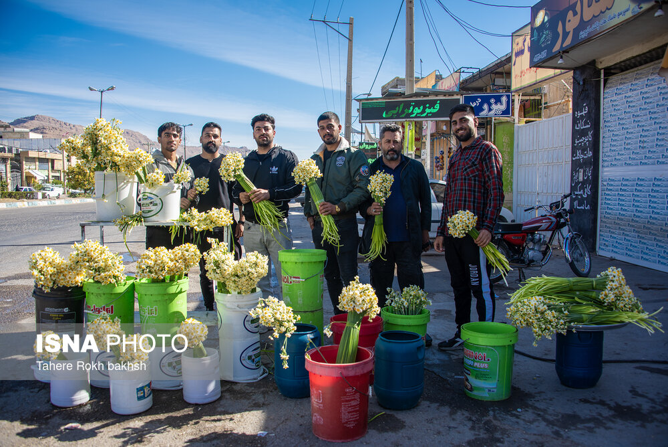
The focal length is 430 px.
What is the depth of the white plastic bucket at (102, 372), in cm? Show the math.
Opposite edges: (102, 351), (99, 387)
Actual span: about 30.3 cm
Span in pixels = sqrt((102 - 99)^2 + (387 - 351)^2) = 36 px
Distance = focal length * actual span / span in pixels = 430 * 30.3 / 36 = 361.9 cm
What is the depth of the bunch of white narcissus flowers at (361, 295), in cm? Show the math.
Opposite edges: (340, 294), (380, 309)
Actual span: about 29.2 cm
Span in pixels = sqrt((380 - 340)^2 + (309 - 294)^2) = 43 px
Distance = focal length * actual span / span in pixels = 430 * 29.2 / 43 = 292.0 cm
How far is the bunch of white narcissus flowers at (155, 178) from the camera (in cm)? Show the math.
Opposite edges: (145, 178), (164, 178)
Actual span: about 17.1 cm
Span in pixels = 164 - 145 = 19 px
Distance = focal length * actual span / span in pixels = 430 * 17.1 / 19 = 387.0 cm
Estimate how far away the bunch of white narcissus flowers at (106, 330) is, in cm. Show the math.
Opposite edges: (98, 316), (118, 343)
Actual span: about 24.1 cm
Span in pixels = sqrt((118 - 98)^2 + (343 - 316)^2) = 34 px
Distance = focal length * actual span / span in pixels = 430 * 24.1 / 34 = 304.8 cm
